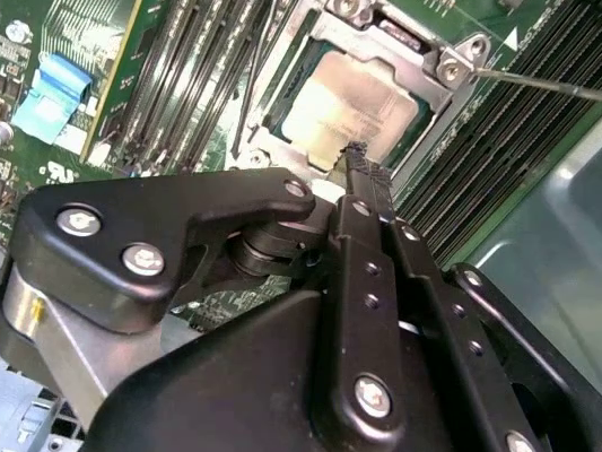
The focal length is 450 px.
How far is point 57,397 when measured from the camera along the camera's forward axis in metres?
0.246

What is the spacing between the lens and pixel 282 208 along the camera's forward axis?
10.6cm

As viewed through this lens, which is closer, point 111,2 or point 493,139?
point 111,2

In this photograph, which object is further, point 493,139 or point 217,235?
point 493,139

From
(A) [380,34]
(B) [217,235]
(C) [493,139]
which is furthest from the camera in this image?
(C) [493,139]

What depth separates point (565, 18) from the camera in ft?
0.502

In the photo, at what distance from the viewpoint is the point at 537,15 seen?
0.510ft

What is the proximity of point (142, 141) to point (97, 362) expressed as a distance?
132 mm

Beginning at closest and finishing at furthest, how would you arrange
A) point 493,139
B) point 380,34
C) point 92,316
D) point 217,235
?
point 92,316 < point 217,235 < point 380,34 < point 493,139

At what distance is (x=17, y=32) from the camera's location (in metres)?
0.164

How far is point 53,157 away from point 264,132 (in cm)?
9.3

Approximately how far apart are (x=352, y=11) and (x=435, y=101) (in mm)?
45

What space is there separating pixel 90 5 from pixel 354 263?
13.9 centimetres

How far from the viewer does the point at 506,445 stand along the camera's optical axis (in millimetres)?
64

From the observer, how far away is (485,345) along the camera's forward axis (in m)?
0.086

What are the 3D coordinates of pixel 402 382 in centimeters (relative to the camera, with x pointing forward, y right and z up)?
(6.8, 1.5, -2.4)

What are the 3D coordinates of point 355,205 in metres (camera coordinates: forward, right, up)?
(0.125, 0.015, 0.006)

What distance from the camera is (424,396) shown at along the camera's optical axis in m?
0.077

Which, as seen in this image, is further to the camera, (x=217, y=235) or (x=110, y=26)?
(x=110, y=26)

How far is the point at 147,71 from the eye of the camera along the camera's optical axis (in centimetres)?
16.8

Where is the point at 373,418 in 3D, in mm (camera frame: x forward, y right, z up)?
(60, 10, -26)

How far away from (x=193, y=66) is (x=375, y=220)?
9.6 cm
